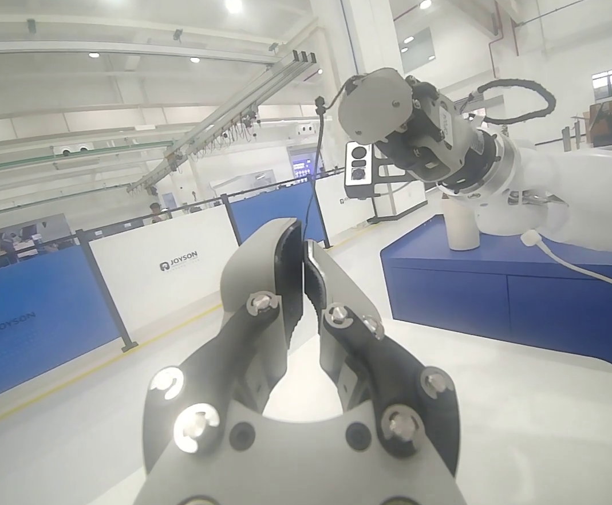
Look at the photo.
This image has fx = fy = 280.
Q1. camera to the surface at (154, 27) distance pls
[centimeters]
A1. about 360.6 centimeters

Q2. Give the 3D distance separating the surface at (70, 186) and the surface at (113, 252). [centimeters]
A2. about 327.0 centimeters

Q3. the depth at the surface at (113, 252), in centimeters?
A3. about 252.6 centimeters

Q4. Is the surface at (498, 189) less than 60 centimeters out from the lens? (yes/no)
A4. yes

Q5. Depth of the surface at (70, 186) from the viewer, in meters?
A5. about 4.554 meters

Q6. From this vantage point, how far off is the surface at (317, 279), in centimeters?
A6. about 10.7 centimeters

